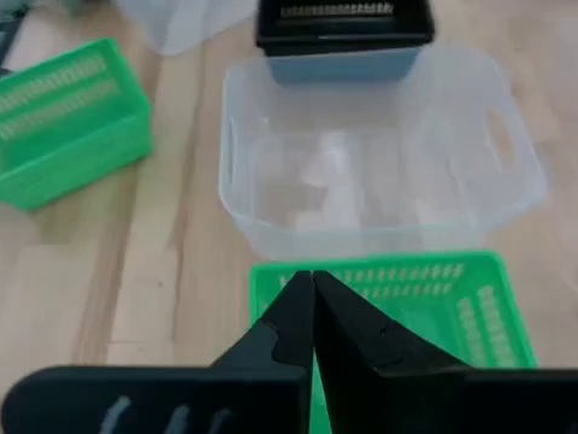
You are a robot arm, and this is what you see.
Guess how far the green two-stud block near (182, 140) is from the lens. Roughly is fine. I can't spot any green two-stud block.
